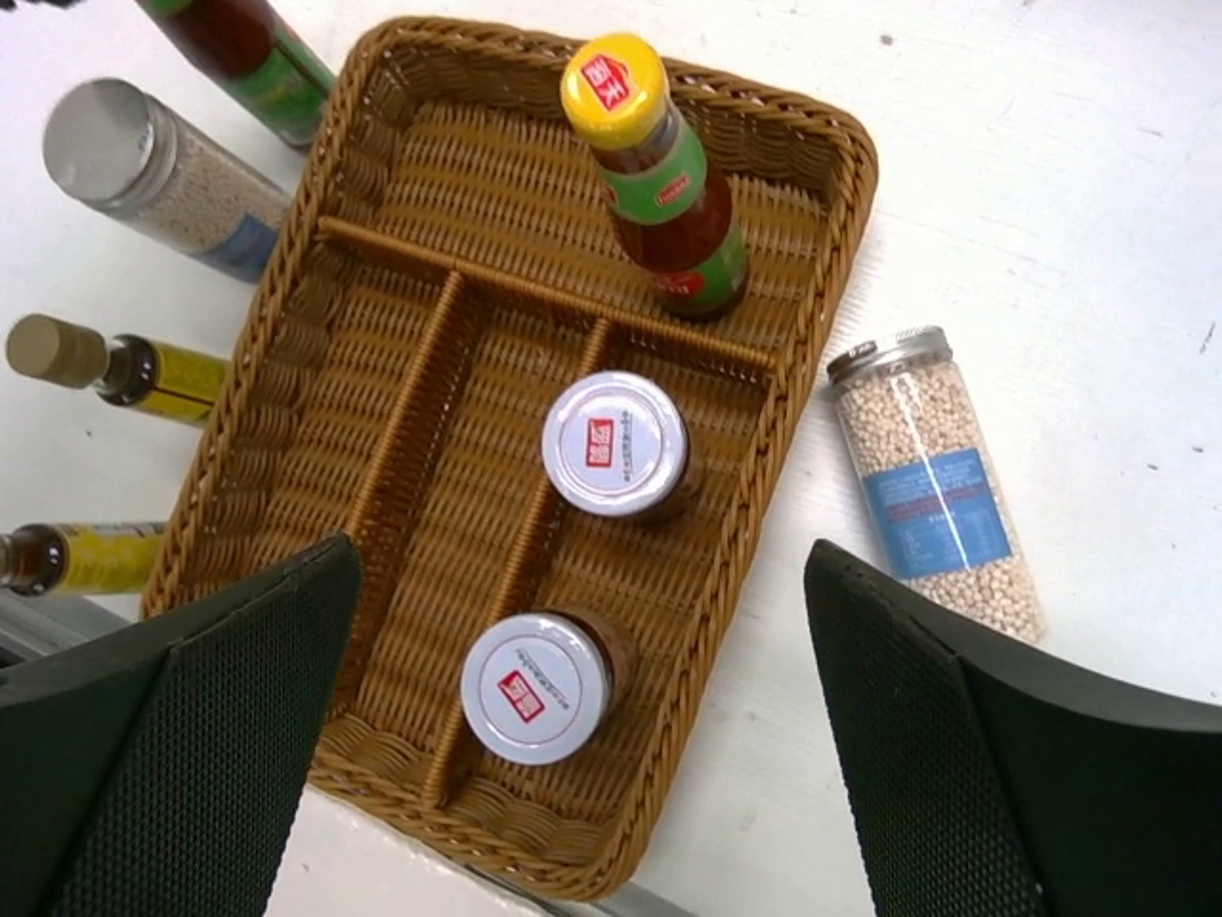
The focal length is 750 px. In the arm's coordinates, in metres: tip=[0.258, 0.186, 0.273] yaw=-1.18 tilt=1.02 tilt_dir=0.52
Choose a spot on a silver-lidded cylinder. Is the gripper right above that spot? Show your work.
Silver-lidded cylinder: at (936, 478)
Spot straight below the gripper: (701, 559)
Offset right in the picture ≈ 0.109 m
Offset up in the picture ≈ 0.035 m
Picture right, in the arm's axes = (cos(yaw), sin(yaw)) = (cos(-1.18), sin(-1.18)) = (0.381, -0.925)
Picture up, in the arm's axes = (-sin(yaw), cos(yaw)) = (0.925, 0.381)
Move = offset right * picture right + offset up * picture up = 0.109 * (0.381, -0.925) + 0.035 * (0.925, 0.381) = (0.074, -0.087) m
New position = tip + move = (0.258, 0.186) + (0.074, -0.087) = (0.332, 0.099) m
Distance to move = sqrt(0.074^2 + (-0.087)^2) = 0.114 m
Lined up (within 0.02 m)? 0.114 >= 0.02, so no
